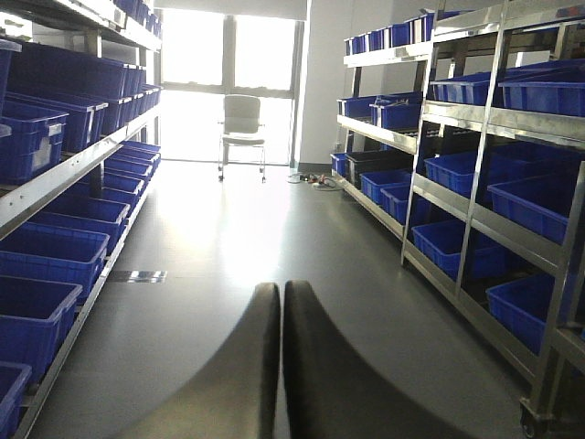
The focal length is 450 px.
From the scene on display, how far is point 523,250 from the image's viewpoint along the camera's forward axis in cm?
165.3

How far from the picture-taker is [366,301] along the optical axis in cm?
229.7

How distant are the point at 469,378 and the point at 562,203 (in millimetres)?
753

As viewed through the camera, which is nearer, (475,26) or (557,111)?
(557,111)

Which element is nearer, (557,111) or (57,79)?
(557,111)

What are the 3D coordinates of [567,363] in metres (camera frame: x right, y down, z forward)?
(0.864, 0.497, 1.373)

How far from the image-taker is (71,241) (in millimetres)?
1867

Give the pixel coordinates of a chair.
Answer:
[241,132]

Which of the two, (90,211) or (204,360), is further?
(90,211)

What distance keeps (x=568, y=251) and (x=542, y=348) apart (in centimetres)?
32.5

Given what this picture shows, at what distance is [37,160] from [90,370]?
849 mm

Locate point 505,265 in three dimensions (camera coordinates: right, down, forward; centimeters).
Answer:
(106.5, 31.6, 216.9)

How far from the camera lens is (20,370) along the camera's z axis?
1.04m

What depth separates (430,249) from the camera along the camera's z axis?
2390 millimetres

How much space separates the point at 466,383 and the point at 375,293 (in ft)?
2.46

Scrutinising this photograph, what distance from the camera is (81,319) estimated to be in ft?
5.11

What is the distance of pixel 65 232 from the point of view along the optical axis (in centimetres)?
185.8

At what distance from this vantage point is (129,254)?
2645mm
